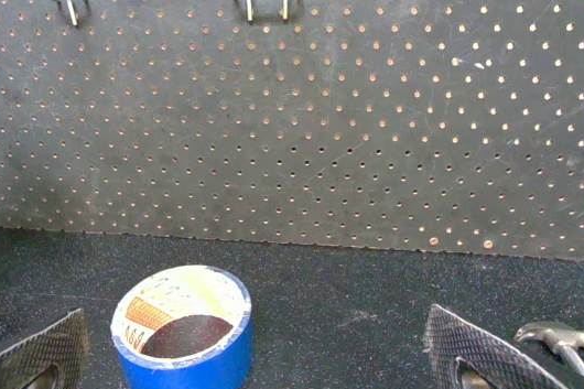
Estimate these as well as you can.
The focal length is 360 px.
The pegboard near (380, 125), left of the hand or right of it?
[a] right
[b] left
[a]
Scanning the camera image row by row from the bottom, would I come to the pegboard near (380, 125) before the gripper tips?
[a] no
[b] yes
[a]
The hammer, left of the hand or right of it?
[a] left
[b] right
[b]
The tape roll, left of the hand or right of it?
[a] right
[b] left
[b]
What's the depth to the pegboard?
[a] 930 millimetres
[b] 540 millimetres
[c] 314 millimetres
[c]
